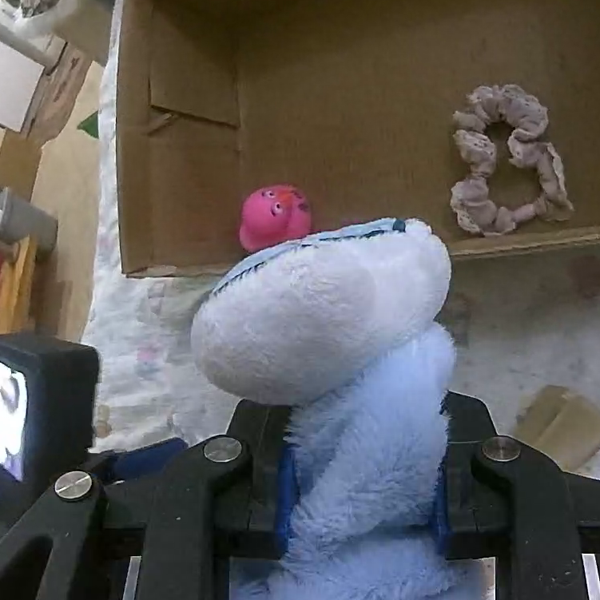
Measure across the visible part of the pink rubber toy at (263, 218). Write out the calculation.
True span ≈ 4.2 cm
Edge pixels: (239, 226), (308, 204)
Span in pixels = √((308 − 239)² + (226 − 204)²) = 72 px
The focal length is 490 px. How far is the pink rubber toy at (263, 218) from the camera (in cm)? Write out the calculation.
Distance from the camera = focal length × true span ÷ span in pixels = 490 × 4.2 ÷ 72 = 28.6 cm
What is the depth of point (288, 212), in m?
0.28
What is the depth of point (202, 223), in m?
0.29
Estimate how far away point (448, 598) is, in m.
0.07
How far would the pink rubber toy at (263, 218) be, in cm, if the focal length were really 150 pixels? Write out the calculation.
Distance from the camera = focal length × true span ÷ span in pixels = 150 × 4.2 ÷ 72 = 8.8 cm
